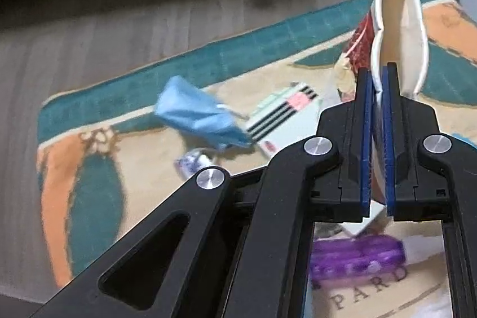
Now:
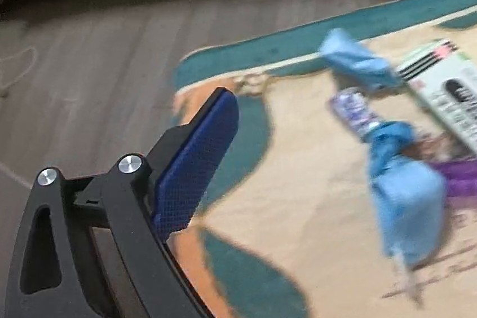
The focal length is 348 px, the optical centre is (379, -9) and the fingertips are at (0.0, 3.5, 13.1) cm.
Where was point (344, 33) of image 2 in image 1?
[183, 83]
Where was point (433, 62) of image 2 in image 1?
[288, 115]
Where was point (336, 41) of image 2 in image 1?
[173, 95]
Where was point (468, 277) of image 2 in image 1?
out of view
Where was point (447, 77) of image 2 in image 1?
[304, 134]
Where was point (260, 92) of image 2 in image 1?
[109, 152]
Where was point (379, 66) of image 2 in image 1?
[223, 124]
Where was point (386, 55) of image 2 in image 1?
[236, 105]
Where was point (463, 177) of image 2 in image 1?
[333, 257]
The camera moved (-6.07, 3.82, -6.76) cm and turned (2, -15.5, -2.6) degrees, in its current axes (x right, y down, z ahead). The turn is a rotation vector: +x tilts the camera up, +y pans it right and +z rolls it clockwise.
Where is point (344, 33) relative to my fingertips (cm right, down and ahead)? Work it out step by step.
Match in image 1: (183, 83)
Lens distortion: too large to triangulate
Depth ≈ 35.9 cm
Right of the camera = (x − centre x) × depth / focal length = (344 − 379) × 35.9 / 348 = -3.6 cm
Down from the camera = (y − centre y) × depth / focal length = (33 − (-9)) × 35.9 / 348 = 4.3 cm
From the fingertips = (right, down, depth) − fingertips = (-3.6, 4.3, 35.9) − (0.0, 3.5, 13.1) = (-3.6, 0.8, 22.8) cm
Is that point where the fingertips would close? no
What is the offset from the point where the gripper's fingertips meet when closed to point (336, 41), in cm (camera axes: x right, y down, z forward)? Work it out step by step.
Match in image 1: (173, 95)
Lens distortion: too large to triangulate
Depth ≈ 34.2 cm
Right of the camera = (x − centre x) × depth / focal length = (336 − 379) × 34.2 / 348 = -4.2 cm
Down from the camera = (y − centre y) × depth / focal length = (41 − (-9)) × 34.2 / 348 = 4.9 cm
From the fingertips = (right, down, depth) − fingertips = (-4.2, 4.9, 34.2) − (0.0, 3.5, 13.1) = (-4.2, 1.4, 21.1) cm
Is that point where the fingertips would close? no
